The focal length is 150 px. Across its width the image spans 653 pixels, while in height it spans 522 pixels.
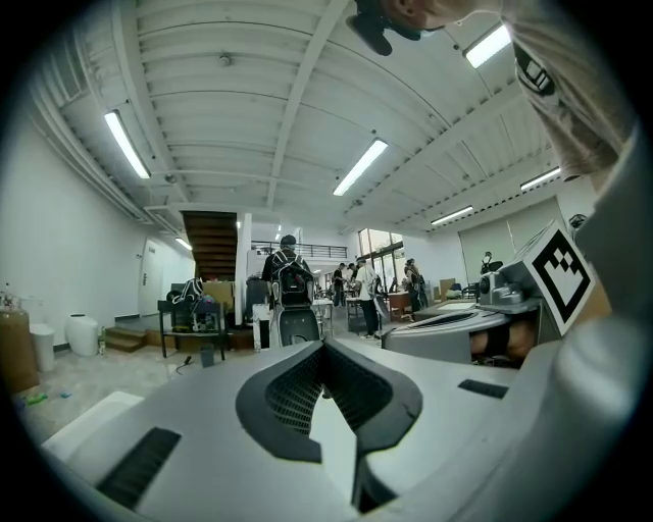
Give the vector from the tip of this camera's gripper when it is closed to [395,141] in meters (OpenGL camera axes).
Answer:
(0.950, 1.753, -1.610)

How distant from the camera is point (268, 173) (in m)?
2.28

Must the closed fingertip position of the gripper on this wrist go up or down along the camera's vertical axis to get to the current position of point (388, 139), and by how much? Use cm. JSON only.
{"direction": "up", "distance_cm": 175.3}

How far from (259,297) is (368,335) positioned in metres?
2.35

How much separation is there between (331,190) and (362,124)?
1433mm

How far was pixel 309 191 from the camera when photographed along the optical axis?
9.423 ft

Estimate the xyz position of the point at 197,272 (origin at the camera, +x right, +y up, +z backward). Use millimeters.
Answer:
(-3820, -312, -3753)

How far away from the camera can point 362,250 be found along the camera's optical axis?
5817 millimetres

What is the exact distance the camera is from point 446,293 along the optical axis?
455.8cm

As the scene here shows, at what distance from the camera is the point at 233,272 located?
4.14 meters

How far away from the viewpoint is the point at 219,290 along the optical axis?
7.885 feet

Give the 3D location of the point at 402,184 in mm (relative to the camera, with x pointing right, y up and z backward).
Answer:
(1505, 1562, -2693)

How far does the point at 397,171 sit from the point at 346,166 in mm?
898

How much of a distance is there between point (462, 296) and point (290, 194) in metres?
5.88

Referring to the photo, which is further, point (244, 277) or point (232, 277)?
point (232, 277)

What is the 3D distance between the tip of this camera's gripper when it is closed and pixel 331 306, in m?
2.93

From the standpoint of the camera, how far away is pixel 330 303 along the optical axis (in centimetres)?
288.3

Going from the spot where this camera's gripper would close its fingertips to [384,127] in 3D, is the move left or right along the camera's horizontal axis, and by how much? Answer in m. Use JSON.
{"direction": "right", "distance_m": 0.725}

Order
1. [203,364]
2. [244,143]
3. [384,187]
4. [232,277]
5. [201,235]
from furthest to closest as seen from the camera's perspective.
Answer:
[232,277] > [201,235] > [384,187] > [244,143] > [203,364]

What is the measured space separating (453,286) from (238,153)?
6.68 m

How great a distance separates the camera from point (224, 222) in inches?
126.87

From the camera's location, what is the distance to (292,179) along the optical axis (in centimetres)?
250.3

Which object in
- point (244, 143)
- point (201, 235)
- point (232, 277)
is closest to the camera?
point (244, 143)

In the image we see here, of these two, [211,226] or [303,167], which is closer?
[303,167]

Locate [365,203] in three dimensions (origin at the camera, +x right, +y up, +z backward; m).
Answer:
(0.842, 1.278, -3.158)

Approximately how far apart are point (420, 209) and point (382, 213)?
1.09 metres

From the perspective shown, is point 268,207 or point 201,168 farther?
point 268,207
